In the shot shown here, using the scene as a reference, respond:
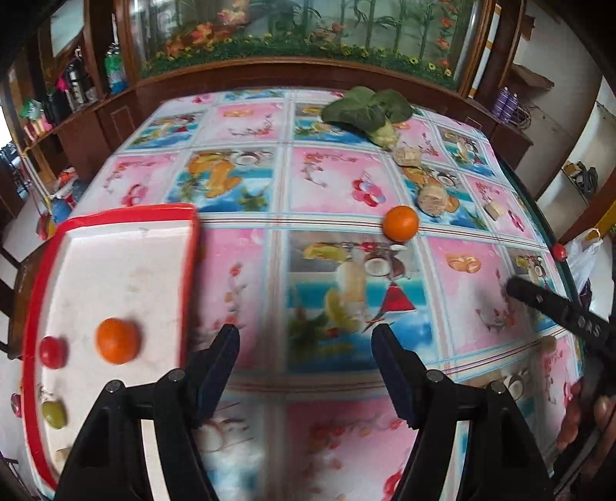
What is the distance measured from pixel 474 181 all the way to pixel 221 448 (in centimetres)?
47.3

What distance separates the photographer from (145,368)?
0.137m

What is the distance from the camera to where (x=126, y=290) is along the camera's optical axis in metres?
0.166

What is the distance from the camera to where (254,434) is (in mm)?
127

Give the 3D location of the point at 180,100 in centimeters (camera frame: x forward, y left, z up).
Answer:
(37.0, 26.9, 35.8)

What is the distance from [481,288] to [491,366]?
0.084 meters

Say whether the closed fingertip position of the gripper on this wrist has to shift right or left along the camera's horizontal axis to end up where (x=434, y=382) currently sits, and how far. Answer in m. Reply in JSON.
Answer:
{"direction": "right", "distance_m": 0.046}

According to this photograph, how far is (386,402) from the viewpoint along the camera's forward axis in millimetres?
144

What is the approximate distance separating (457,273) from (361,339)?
12.9 cm

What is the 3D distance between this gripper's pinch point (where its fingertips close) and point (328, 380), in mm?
53

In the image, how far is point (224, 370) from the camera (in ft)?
0.285

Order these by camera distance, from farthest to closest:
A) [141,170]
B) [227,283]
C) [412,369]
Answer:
[141,170] → [227,283] → [412,369]

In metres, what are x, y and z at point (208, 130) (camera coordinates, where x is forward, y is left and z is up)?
(0.312, 0.155, 0.217)

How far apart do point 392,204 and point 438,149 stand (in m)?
0.224

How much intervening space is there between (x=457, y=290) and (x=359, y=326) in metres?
0.111

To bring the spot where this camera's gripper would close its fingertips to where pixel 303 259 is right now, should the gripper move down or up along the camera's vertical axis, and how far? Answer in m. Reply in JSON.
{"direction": "up", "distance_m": 0.040}

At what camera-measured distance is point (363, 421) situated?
136mm

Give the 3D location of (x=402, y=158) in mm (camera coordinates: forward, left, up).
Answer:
(279, -133, 146)

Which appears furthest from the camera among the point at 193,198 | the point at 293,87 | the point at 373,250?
the point at 293,87

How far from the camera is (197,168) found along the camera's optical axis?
25.8 cm

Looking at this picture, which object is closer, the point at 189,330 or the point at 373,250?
the point at 189,330

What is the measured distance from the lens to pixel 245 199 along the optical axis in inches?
9.16

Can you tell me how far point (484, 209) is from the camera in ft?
0.884

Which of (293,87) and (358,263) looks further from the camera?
(293,87)

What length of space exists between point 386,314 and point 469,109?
1.388m

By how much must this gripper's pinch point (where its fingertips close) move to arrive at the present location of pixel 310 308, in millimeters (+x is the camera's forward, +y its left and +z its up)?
(48, -5, 2)

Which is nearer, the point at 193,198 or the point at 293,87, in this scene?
the point at 193,198
